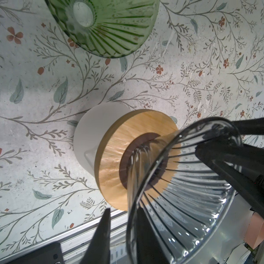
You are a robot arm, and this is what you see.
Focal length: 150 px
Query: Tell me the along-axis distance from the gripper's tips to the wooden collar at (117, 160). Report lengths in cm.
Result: 4.7 centimetres
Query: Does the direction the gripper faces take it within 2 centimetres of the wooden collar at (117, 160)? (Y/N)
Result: Y
